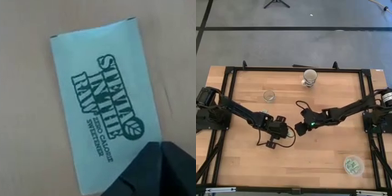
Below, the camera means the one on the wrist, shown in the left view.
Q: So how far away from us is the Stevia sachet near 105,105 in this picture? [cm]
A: 9.8 centimetres.
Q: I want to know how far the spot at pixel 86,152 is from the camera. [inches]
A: 3.8 inches.
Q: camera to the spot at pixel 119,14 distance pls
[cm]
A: 10.2 centimetres.
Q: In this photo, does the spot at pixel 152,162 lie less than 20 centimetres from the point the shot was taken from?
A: Yes.
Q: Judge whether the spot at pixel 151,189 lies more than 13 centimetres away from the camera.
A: No.
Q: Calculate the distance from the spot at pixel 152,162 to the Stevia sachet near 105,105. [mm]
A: 25 millimetres.
